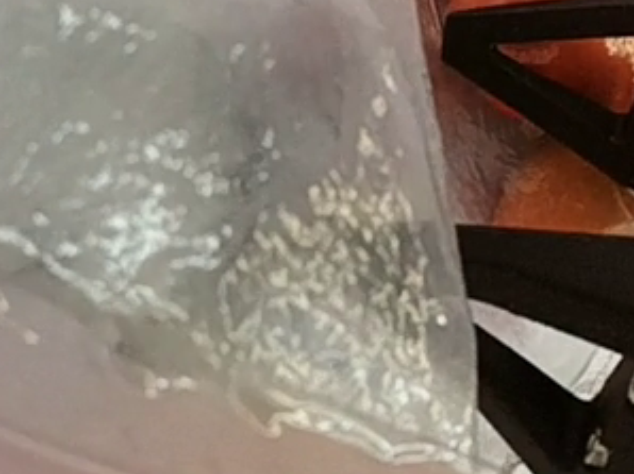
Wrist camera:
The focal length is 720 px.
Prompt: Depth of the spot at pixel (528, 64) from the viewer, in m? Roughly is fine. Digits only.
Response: 0.20

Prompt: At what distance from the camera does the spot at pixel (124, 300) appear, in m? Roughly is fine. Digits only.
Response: 0.14

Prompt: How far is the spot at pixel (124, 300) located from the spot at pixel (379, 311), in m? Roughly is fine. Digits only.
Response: 0.05

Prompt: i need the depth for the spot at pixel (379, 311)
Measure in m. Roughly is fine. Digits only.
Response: 0.14

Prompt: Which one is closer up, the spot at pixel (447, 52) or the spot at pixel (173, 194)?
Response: spot at pixel (173, 194)

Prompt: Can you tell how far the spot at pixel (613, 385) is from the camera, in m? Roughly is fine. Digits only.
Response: 0.12

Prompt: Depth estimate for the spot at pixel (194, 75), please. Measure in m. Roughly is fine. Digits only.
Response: 0.16

